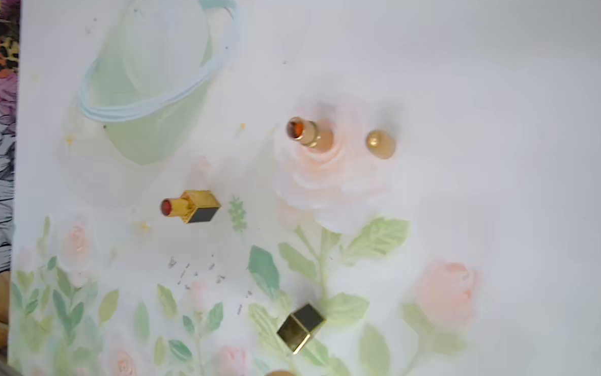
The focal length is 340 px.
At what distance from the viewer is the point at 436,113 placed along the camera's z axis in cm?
27.0

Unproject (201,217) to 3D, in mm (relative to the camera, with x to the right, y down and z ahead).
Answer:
(-102, 28, 342)

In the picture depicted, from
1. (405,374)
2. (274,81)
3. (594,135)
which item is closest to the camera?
(594,135)

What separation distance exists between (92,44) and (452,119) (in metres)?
0.453

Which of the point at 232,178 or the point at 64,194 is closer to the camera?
the point at 232,178

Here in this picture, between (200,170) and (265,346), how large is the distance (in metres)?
0.183

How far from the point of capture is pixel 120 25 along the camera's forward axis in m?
0.424

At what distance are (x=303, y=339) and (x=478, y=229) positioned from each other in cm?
15.4

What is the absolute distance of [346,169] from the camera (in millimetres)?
299

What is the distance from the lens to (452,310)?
0.866ft

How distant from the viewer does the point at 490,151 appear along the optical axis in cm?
25.5

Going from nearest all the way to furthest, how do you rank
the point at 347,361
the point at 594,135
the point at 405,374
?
the point at 594,135 < the point at 405,374 < the point at 347,361

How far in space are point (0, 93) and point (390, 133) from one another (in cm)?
65.5

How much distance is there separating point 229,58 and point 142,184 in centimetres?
17.8

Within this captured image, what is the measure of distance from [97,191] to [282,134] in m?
0.286

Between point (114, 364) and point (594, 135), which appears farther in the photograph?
point (114, 364)

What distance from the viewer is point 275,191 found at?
1.079 ft

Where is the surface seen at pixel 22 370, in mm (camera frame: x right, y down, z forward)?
(-457, 278, 525)

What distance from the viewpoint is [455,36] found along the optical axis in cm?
26.6

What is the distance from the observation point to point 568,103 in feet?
0.777

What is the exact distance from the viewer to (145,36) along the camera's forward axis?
0.405 m

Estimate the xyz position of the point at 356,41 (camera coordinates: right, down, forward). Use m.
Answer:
(0.046, -0.116, 0.297)

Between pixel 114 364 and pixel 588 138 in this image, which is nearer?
pixel 588 138
